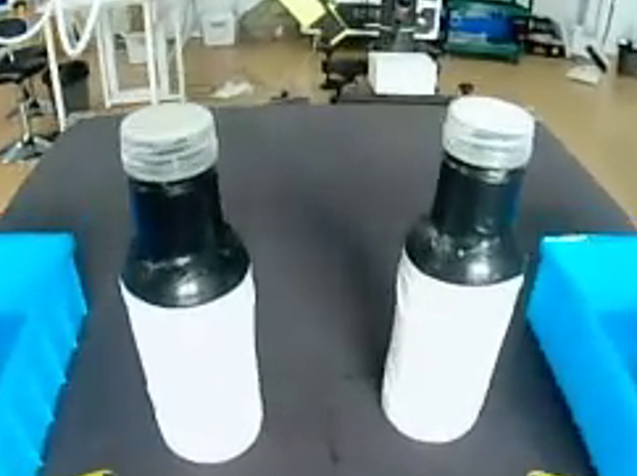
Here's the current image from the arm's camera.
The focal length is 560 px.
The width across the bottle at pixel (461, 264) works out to 5.8 cm.
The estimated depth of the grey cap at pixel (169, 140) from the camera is 19.9 cm.
